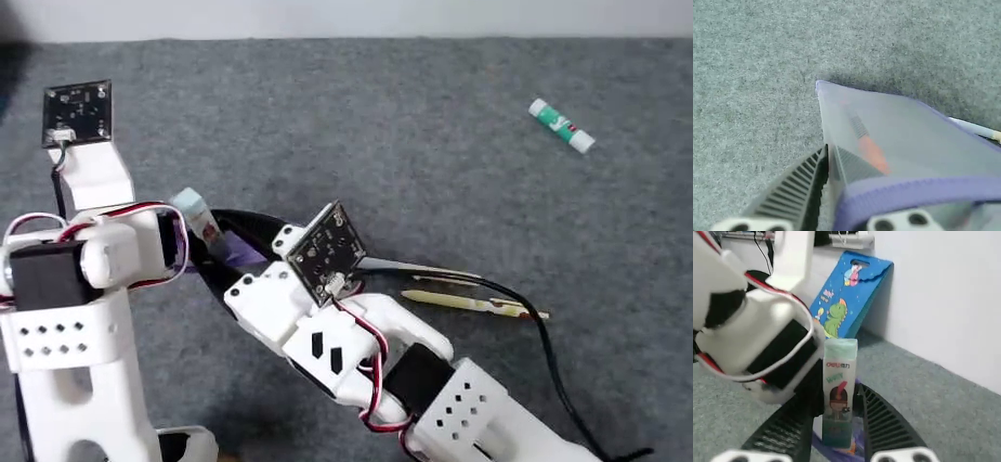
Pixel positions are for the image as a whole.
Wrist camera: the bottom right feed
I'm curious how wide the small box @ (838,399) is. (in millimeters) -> 15 millimeters
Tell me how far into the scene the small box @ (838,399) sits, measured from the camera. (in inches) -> 4.7 inches
